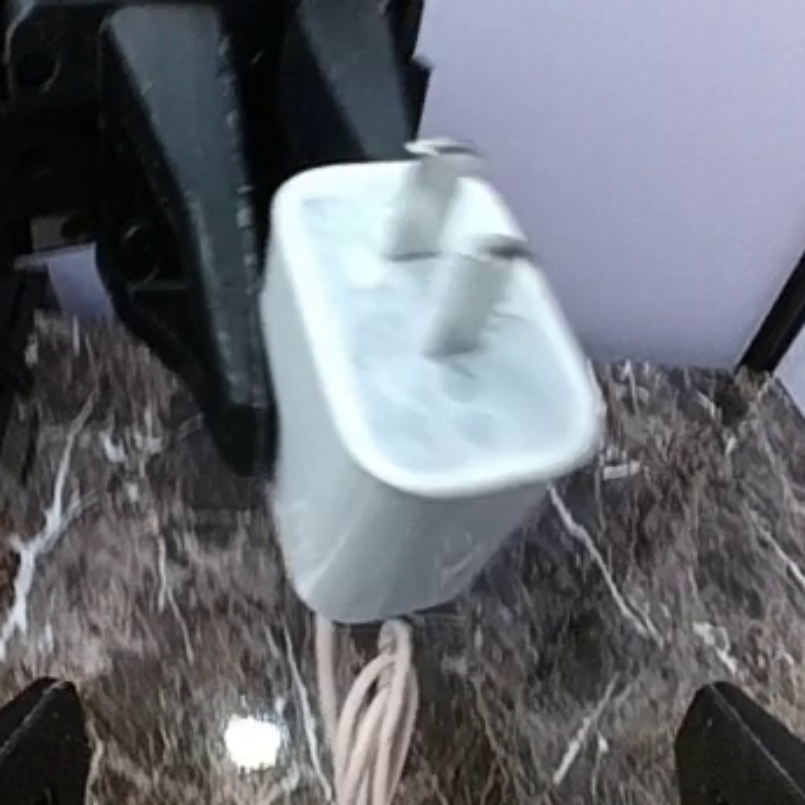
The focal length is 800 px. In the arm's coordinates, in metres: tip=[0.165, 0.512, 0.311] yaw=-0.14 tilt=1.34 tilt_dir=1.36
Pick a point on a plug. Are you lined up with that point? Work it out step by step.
Plug: at (435, 390)
Where the gripper would land if lowered straight down: below the picture
Offset right in the picture ≈ -0.008 m
Offset up in the picture ≈ 0.016 m
Picture right, in the arm's axes = (cos(yaw), sin(yaw)) = (cos(-0.14), sin(-0.14)) = (0.990, -0.140)
Picture up, in the arm's axes = (-sin(yaw), cos(yaw)) = (0.140, 0.990)
Move = offset right × picture right + offset up × picture up = -0.008 × (0.990, -0.140) + 0.016 × (0.140, 0.990) = (-0.006, 0.017) m
Target = tip + move = (0.165, 0.512) + (-0.006, 0.017) = (0.159, 0.529) m
Distance to move = √((-0.006)² + 0.017²) = 0.018 m
Lined up (within 0.02 m)? 0.018 < 0.02, so yes
